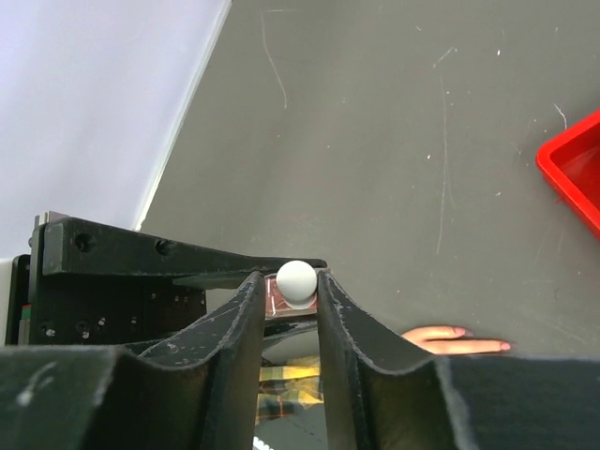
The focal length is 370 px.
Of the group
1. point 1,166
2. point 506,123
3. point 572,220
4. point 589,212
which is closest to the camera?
point 589,212

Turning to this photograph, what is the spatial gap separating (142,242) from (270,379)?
435mm

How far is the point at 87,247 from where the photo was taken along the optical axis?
142 millimetres

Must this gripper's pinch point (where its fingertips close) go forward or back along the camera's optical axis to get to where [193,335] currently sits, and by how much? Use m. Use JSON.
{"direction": "back", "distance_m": 0.066}

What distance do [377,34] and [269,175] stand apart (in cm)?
31.5

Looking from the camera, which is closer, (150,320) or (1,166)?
(150,320)

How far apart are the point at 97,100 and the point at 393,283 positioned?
2.102 feet

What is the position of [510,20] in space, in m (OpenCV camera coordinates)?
(0.322, -0.318, 0.555)

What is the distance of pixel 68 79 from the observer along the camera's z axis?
647 millimetres

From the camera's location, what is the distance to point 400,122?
597mm

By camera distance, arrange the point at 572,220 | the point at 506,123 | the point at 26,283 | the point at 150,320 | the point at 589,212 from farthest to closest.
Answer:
1. the point at 506,123
2. the point at 572,220
3. the point at 589,212
4. the point at 150,320
5. the point at 26,283

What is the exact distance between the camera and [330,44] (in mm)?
680

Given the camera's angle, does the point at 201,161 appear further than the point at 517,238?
Yes

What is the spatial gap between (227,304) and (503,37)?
2.102ft

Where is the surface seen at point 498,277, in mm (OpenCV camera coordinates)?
(272, 68, 499)

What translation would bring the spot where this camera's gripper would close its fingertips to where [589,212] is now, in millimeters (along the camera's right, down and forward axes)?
(327, -38, 256)

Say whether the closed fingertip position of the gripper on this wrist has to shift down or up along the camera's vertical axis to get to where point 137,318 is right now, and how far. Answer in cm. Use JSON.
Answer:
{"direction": "down", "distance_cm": 2.2}

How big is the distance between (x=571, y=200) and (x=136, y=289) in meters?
0.461

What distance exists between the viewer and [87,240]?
0.143 metres

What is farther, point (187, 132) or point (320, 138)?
point (187, 132)

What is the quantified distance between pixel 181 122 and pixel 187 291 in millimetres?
682

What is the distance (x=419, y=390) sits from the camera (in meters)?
0.035

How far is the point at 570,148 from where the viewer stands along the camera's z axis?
0.449 meters

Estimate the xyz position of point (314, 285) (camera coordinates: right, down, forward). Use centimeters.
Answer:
(0.6, 2.1, 13.8)

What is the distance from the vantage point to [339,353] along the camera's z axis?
0.072 metres

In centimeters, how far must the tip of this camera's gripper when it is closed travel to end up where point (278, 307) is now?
2.4

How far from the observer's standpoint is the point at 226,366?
0.199ft
